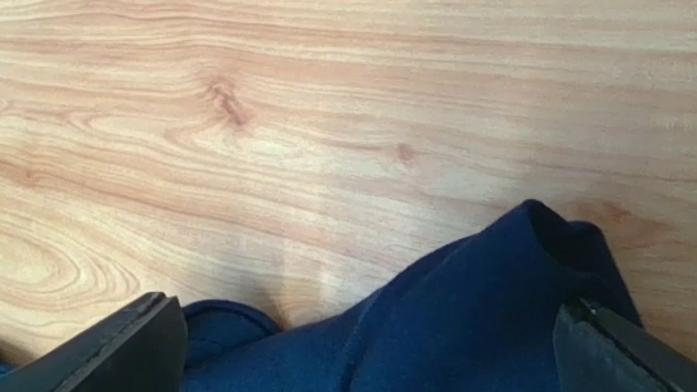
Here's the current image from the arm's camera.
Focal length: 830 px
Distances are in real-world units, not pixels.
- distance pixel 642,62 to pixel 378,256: 2.8 in
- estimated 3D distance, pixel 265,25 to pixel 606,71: 3.4 in
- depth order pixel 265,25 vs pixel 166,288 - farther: pixel 166,288
